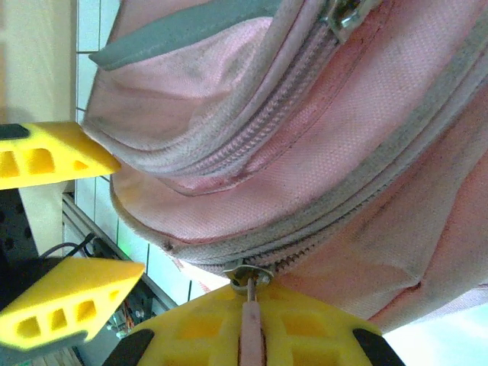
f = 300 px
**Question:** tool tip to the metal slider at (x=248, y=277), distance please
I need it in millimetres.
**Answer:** The gap is 10 millimetres.

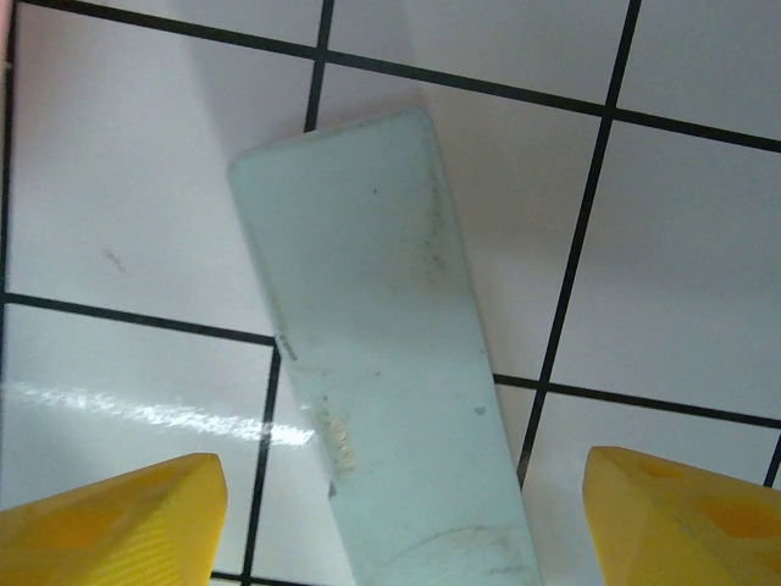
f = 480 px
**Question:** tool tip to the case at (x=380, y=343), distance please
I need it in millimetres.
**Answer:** The gap is 62 millimetres.

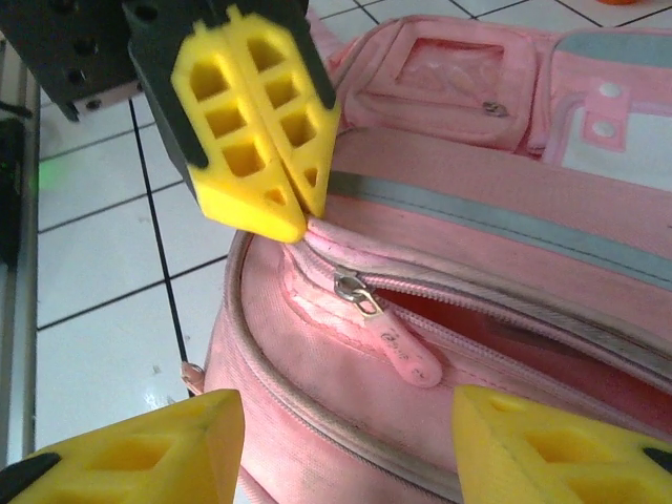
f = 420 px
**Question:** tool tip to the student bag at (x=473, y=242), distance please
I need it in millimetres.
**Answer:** The gap is 79 millimetres.

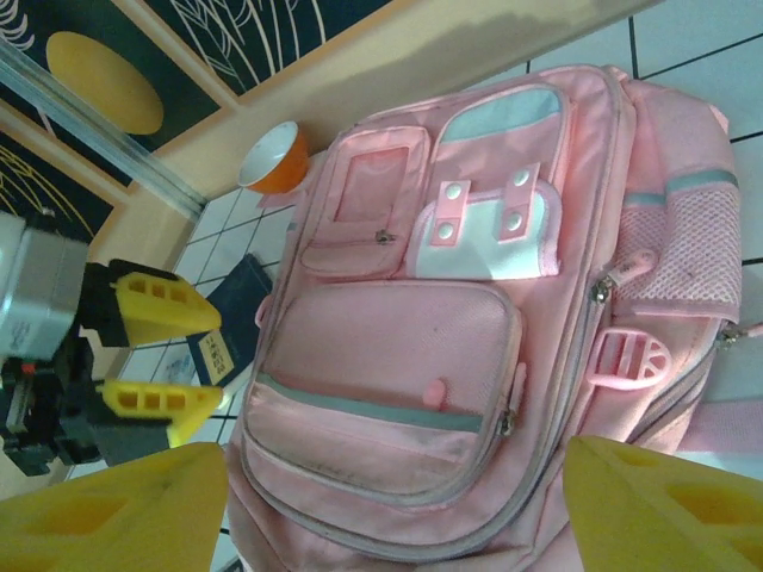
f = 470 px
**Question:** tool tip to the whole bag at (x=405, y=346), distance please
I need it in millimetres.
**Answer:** The gap is 225 millimetres.

